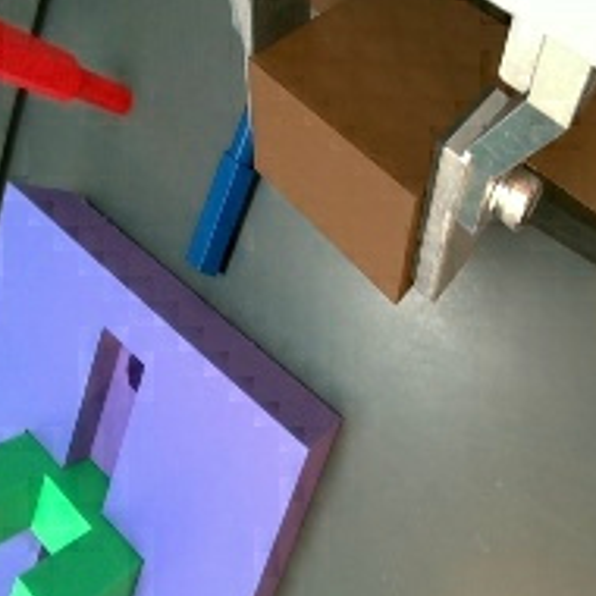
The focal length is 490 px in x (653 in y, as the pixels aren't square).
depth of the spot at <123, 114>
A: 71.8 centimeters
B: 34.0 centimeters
B
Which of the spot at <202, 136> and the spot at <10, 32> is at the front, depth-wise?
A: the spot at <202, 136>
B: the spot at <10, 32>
B
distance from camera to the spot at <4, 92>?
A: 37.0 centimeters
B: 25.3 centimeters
A
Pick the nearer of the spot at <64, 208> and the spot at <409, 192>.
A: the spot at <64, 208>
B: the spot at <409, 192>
B
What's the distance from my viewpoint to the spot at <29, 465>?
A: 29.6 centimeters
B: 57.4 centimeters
A
